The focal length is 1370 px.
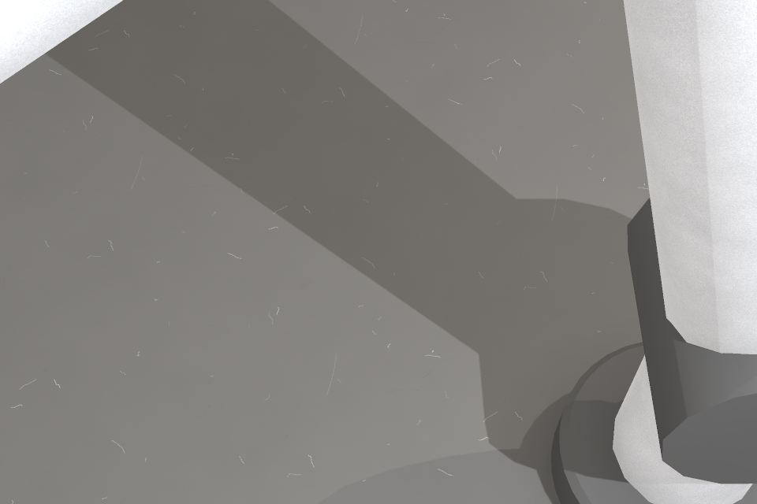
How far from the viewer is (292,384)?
0.762m

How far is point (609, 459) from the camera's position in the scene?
2.327 ft

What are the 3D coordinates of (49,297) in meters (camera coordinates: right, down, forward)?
(-0.189, 0.026, 0.783)

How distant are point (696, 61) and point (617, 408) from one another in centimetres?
35.6

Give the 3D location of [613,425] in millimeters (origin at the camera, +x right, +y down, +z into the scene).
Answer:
(124, 92, 720)

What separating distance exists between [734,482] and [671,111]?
24.8 cm

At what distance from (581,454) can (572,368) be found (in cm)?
7.8

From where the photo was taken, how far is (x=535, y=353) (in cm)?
78.0

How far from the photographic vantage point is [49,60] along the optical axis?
87.6 centimetres

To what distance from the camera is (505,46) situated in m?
0.903

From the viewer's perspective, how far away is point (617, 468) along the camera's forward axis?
2.319 feet

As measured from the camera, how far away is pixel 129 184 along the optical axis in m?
0.828

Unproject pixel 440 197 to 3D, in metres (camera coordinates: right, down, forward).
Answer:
(0.038, -0.034, 0.835)

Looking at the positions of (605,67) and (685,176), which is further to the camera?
(605,67)

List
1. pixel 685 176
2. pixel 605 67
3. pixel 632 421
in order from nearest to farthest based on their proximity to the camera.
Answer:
pixel 685 176 < pixel 632 421 < pixel 605 67

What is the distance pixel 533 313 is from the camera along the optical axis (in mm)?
795

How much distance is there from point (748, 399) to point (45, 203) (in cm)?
45.0

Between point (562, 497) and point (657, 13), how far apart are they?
38.4cm

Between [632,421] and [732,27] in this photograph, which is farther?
[632,421]

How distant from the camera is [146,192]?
32.50 inches

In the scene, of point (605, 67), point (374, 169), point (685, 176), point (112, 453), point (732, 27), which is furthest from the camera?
point (605, 67)

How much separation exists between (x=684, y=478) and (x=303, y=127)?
334 mm
